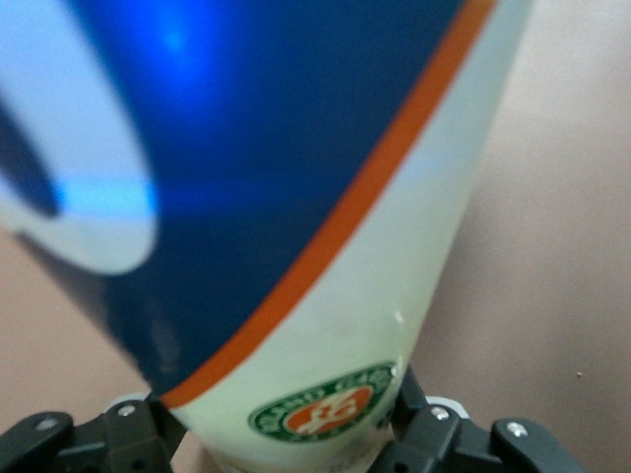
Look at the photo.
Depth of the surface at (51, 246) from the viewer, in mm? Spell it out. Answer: ninety-six millimetres
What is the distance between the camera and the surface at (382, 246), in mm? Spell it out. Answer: seventy-nine millimetres
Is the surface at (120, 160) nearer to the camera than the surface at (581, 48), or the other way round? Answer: the surface at (120, 160)
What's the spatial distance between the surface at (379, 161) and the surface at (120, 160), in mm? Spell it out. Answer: fifty-four millimetres
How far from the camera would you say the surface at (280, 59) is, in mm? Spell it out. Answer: seventy millimetres
